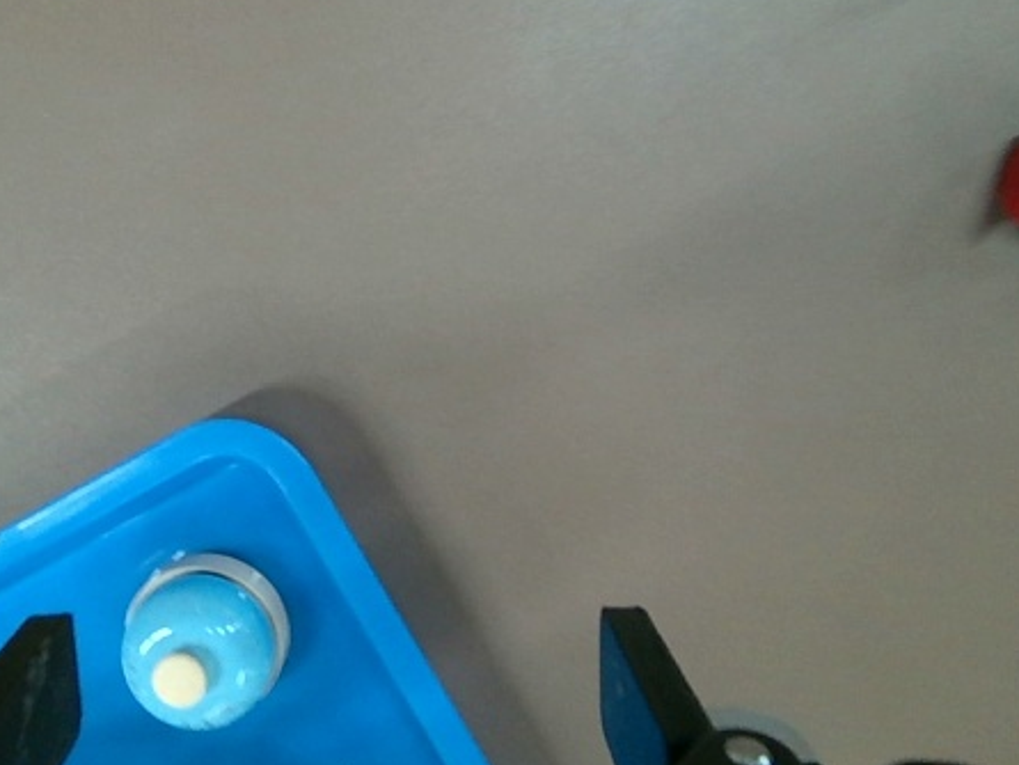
Any idea how wide the bells is?

63 millimetres

Need depth of the bells from the camera.

323 millimetres

